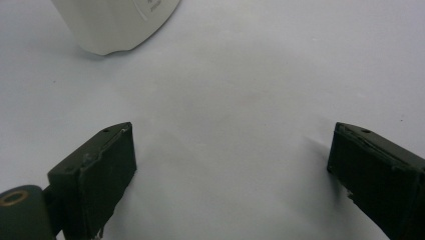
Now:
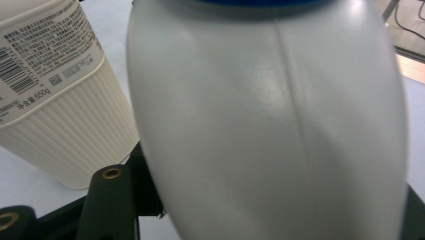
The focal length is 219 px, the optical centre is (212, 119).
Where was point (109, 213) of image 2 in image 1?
on the gripper
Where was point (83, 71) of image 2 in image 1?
out of view
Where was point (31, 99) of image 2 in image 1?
moved
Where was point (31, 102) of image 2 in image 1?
out of view
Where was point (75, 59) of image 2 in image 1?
out of view
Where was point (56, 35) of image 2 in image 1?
out of view
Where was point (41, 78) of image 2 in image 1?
out of view
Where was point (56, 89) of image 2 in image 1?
out of view
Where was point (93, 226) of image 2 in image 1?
on the gripper
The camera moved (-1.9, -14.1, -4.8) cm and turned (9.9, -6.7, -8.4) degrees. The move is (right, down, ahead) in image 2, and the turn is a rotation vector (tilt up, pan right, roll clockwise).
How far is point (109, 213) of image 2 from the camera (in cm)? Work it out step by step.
In image 1: it moves with the camera, so can't triangulate
Depth ≈ 5.3 cm
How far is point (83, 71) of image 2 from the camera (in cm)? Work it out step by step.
In image 1: out of view, so can't triangulate
Depth ≈ 15.7 cm
